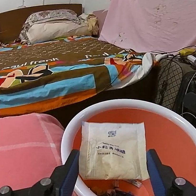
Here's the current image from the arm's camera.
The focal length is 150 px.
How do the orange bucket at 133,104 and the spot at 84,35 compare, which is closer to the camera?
The orange bucket at 133,104

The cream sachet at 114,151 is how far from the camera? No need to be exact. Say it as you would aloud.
Twelve centimetres

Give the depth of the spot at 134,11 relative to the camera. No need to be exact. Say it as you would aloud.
One hundred twenty centimetres

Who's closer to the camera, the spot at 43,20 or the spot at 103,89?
The spot at 103,89

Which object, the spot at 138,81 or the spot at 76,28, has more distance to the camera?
The spot at 76,28

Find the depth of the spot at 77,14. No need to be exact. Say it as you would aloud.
Two hundred thirteen centimetres

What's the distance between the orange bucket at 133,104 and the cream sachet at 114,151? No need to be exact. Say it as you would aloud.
Twenty-three centimetres

